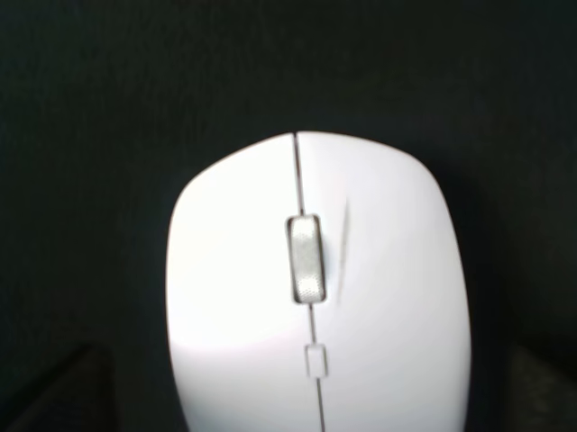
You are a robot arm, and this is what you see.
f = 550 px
- depth at point (398,61): 11.4 cm
- true distance the mouse at pixel (315,288) to point (171,21): 6.4 cm
- sensor-to-mouse at pixel (315,288) distance: 8.7 cm
- range point (551,143) to point (398,61): 3.8 cm
- depth reading for point (412,51): 11.4 cm
